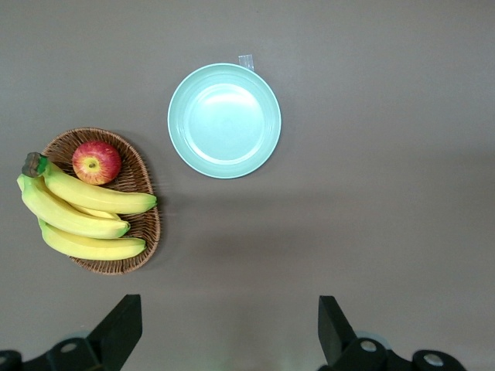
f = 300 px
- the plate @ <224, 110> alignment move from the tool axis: left: 1.4 inches and up: 6.7 inches
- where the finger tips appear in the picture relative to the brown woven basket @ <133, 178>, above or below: below
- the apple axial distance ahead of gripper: 13.3 inches
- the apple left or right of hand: left
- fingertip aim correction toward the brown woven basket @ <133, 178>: left: 8.1 inches and up: 1.9 inches
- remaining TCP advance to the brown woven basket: 15.5 inches
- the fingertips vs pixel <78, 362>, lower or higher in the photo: higher
